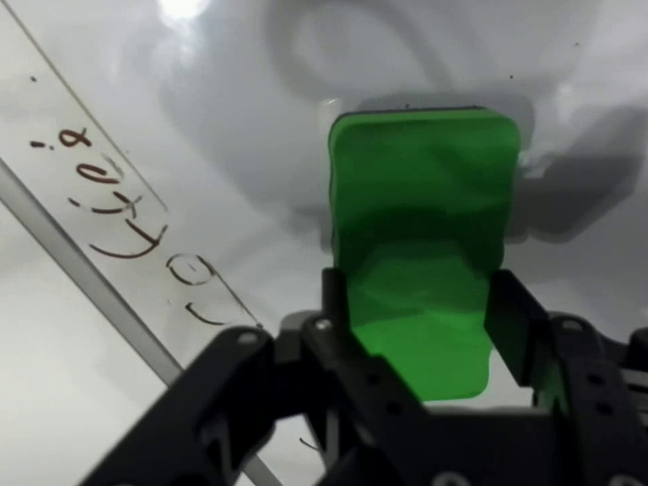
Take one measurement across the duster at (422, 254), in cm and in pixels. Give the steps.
Physical span ≈ 5.4 cm
Edges: (334, 256), (503, 254)
Apparent span = √((503 − 334)² + (256 − 254)²) = 169 px
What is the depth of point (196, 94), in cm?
17.6
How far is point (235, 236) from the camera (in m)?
0.200
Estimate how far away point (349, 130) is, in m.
0.142
